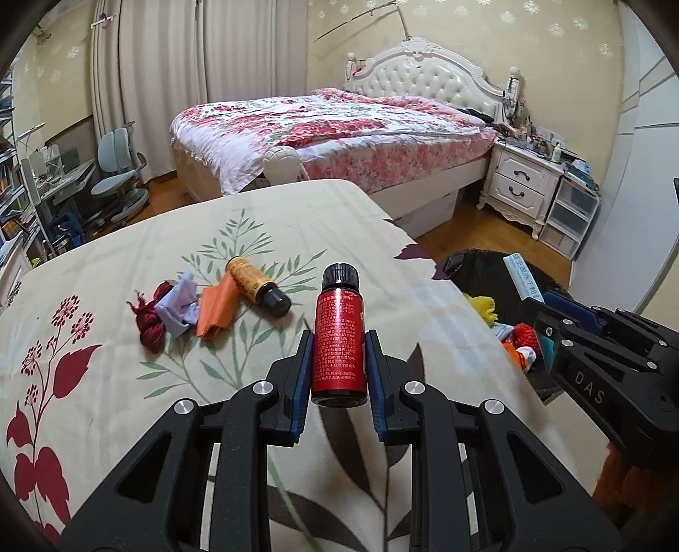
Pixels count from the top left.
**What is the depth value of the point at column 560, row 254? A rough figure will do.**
Around 55 inches.

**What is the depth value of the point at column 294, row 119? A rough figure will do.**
Around 32 inches.

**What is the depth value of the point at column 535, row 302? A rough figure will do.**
Around 5 inches.

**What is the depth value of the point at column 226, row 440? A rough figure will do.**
Around 2 inches.

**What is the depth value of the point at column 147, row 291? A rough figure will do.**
Around 8 inches.

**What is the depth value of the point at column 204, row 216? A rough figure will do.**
Around 13 inches.

